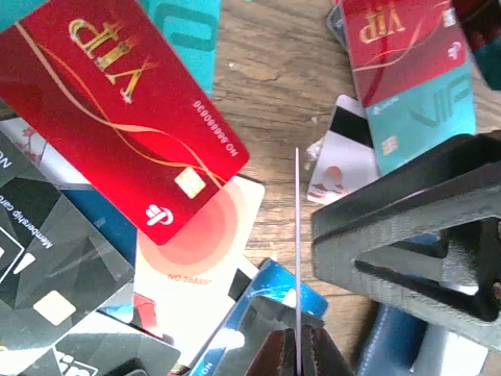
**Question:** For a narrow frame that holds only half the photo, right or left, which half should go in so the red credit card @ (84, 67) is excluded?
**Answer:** right

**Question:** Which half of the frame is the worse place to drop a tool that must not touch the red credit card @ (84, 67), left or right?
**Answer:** left

